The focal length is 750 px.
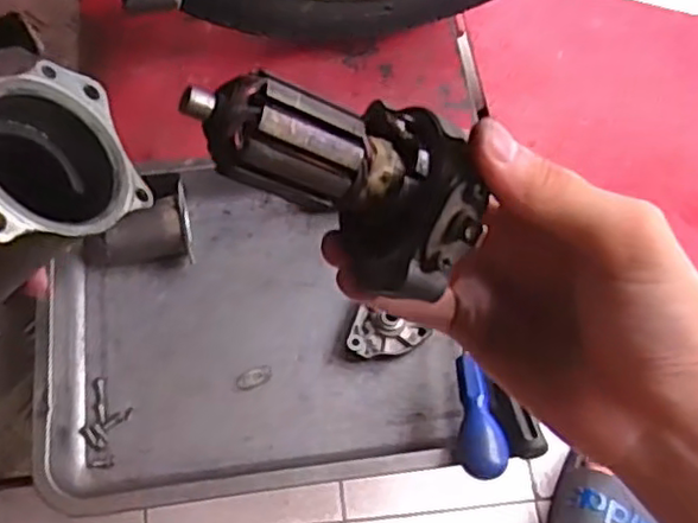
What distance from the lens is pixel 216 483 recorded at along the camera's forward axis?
0.547 m

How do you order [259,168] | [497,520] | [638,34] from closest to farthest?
[259,168] < [497,520] < [638,34]

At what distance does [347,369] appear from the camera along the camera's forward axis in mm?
637

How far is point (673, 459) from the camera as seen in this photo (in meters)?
0.244

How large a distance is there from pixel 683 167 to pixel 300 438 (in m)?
0.516

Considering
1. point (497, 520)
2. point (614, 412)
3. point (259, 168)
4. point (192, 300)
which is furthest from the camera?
point (497, 520)

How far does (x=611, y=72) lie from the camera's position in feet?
2.799

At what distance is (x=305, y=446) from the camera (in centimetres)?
61.3

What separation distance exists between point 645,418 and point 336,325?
0.421 metres

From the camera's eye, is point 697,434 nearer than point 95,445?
Yes

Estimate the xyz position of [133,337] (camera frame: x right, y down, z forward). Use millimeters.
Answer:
(-185, 65, 635)

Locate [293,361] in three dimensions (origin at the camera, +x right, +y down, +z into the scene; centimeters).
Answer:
(-4.8, 8.4, 63.5)

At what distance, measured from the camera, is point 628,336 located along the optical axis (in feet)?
0.759

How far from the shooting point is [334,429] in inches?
24.53

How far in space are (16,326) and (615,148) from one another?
0.614m

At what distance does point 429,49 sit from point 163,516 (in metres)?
0.547

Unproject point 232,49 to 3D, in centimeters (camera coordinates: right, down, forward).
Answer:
(-12.1, -22.0, 75.6)

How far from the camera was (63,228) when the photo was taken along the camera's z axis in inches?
8.59

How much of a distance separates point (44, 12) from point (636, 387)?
71.3cm

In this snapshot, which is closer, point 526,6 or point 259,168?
point 259,168

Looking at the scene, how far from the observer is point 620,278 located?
0.734ft

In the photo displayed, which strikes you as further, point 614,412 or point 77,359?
point 77,359

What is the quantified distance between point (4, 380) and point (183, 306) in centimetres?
16.1
